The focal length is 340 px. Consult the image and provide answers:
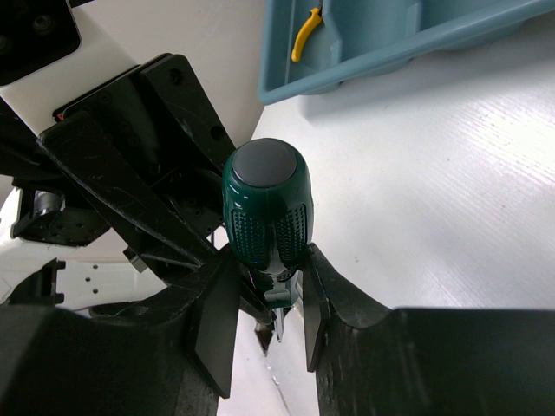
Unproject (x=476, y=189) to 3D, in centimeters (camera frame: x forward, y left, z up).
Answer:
(35.2, -19.9, 1.7)

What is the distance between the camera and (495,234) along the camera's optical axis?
33.4 cm

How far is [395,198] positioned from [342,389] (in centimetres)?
39.8

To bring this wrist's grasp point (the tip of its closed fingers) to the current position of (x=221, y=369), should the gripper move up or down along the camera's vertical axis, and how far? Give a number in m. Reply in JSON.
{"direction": "down", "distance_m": 0.029}

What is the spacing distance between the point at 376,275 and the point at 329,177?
170 mm

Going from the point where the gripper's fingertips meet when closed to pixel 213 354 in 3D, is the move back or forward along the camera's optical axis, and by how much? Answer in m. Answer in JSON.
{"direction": "back", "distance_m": 0.061}

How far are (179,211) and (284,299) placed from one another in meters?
0.07

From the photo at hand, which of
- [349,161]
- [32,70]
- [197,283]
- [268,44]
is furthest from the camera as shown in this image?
[268,44]

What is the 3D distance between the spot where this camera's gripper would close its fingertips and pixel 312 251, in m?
0.03

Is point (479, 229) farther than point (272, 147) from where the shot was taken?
Yes

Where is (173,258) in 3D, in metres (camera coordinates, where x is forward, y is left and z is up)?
(0.168, 0.055, -0.026)

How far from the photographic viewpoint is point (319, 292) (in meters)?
0.09

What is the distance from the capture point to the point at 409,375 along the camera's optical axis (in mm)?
31

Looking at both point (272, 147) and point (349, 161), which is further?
point (349, 161)

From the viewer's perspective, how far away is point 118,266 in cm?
49.8

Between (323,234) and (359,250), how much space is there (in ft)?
0.26

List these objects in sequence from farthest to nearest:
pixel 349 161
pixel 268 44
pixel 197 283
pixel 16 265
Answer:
pixel 268 44, pixel 349 161, pixel 16 265, pixel 197 283

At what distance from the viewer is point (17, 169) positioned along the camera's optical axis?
21.0 cm

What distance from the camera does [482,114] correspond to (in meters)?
0.35

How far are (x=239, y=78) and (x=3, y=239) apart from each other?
521 millimetres

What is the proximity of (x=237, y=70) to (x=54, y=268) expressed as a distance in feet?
1.55

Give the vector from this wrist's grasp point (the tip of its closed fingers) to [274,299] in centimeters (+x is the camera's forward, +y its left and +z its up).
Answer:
(0.4, -0.1, -2.3)

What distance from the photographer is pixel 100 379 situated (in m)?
0.04

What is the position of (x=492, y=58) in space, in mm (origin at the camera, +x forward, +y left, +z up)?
(348, -214, 152)

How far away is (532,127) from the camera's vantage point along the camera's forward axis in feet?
1.03

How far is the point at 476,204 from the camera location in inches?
13.80
